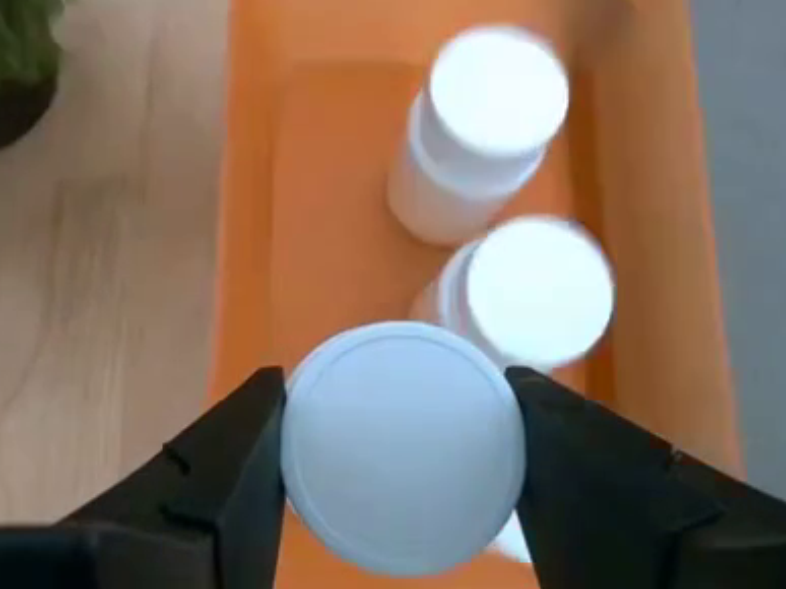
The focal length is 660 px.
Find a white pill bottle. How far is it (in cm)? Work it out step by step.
Position in the image: (401, 445)
Edge pixels: (398, 321), (407, 575)
Size in the image = √((407 − 398)² + (575 − 321)²) = 254 px
Real size ≈ 3.5 cm
Depth = focal length × real size ÷ size in the image = 660 × 3.5 ÷ 254 = 9.1 cm
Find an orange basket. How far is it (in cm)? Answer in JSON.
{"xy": [254, 218], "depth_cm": 22.7}
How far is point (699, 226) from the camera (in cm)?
17.3
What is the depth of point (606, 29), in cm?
21.6
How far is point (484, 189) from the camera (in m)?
0.179
